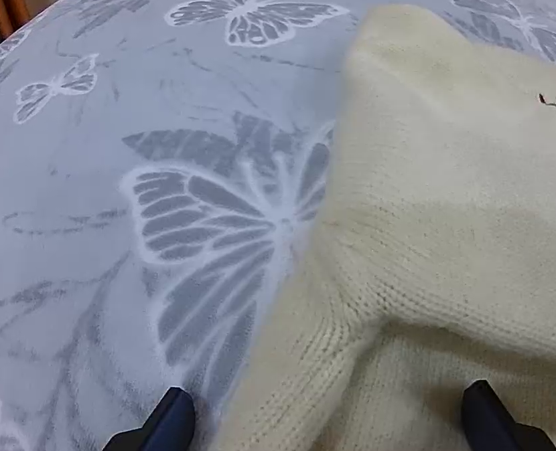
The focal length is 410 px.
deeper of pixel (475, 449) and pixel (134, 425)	Pixel (134, 425).
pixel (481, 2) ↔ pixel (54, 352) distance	44.4 cm.
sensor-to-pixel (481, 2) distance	33.8 cm.
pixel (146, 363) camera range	12.3 cm.
